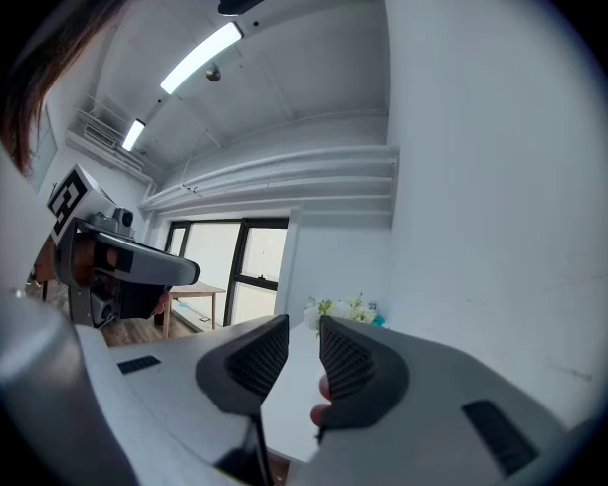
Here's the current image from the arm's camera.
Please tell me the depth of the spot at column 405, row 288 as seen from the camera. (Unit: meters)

0.704 m

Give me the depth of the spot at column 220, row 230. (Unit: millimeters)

2051 mm

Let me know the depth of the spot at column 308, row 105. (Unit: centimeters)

143.7 cm

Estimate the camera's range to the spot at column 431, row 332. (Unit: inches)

14.1 in

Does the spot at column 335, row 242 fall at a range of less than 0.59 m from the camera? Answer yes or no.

no

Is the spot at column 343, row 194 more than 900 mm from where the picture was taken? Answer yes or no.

yes

